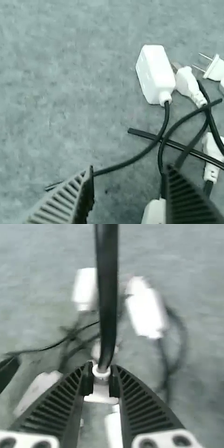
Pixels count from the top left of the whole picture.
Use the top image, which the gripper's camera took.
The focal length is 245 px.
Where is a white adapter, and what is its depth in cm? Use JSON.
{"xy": [154, 73], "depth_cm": 16.9}
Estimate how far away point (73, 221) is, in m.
0.087
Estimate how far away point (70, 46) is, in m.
0.190
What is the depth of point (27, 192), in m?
0.151
